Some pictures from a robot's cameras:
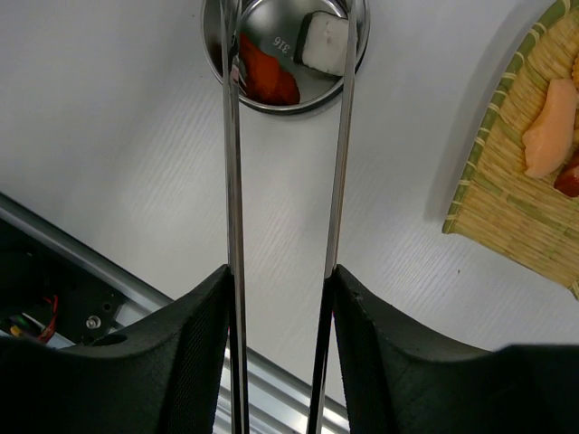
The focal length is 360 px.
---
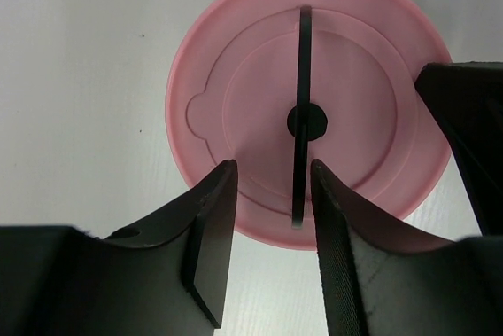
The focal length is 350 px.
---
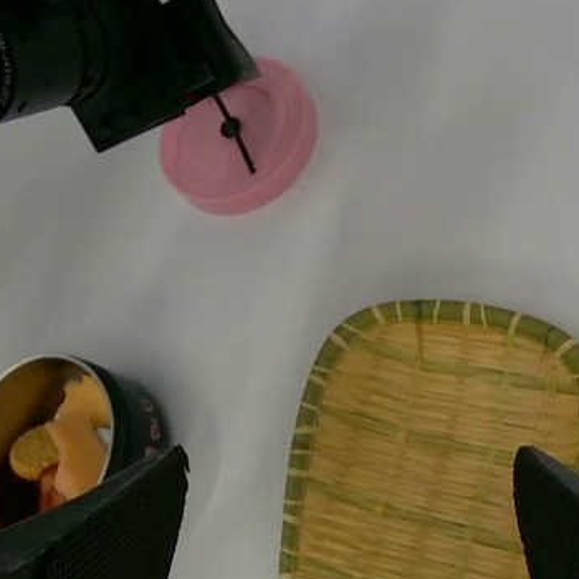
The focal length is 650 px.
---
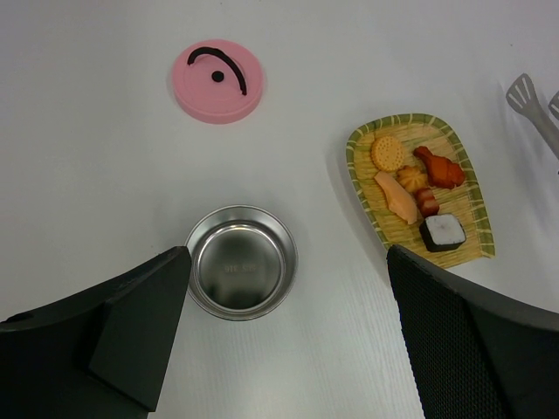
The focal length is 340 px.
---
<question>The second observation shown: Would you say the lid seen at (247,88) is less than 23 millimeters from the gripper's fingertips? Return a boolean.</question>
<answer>false</answer>
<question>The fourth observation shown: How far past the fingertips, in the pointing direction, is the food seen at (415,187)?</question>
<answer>230 millimeters</answer>
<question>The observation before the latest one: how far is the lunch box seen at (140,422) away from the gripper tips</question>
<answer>292 millimeters</answer>
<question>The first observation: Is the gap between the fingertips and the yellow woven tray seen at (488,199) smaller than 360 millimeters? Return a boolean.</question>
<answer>true</answer>
